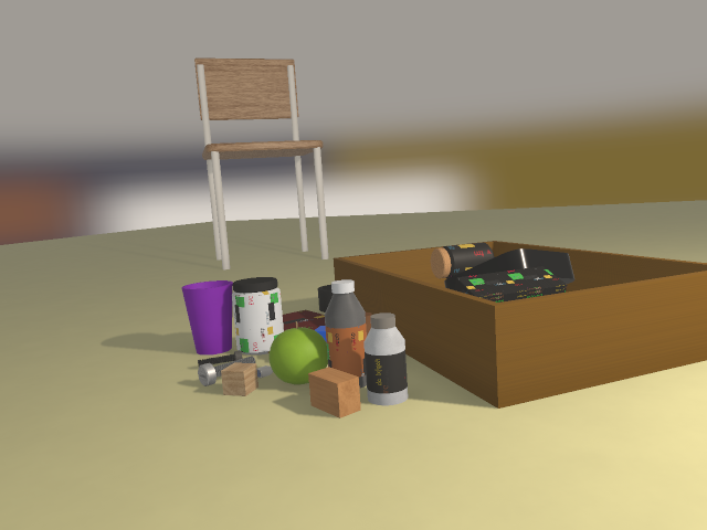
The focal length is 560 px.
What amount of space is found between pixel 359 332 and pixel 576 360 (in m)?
0.269

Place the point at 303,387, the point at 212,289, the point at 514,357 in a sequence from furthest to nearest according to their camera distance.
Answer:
the point at 212,289, the point at 303,387, the point at 514,357

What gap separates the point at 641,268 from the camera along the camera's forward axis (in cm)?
89.8

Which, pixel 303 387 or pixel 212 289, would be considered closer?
pixel 303 387

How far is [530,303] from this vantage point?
2.080 feet

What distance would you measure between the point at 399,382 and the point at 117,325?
80.7 cm

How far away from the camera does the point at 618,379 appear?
69.0 centimetres

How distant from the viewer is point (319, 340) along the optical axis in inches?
29.69

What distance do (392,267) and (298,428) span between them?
63.7cm

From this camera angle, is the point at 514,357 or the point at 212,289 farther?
the point at 212,289

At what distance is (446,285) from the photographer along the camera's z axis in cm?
106.2

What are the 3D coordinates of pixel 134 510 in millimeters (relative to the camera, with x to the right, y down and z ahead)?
(-186, 209, 480)

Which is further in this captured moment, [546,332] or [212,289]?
[212,289]

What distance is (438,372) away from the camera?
0.770 m

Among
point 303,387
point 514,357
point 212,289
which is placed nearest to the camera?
point 514,357

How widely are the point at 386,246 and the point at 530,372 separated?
188.9 cm

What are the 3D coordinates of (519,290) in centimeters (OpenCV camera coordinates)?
(25.0, 3.9, 83.4)

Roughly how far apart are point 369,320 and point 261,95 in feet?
6.090

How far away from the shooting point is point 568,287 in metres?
1.068

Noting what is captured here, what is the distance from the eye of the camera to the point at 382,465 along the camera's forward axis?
52.4 centimetres

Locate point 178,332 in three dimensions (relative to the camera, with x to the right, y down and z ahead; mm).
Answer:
(-348, 136, 1124)

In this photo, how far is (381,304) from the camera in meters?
0.944

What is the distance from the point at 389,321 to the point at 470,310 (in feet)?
0.323
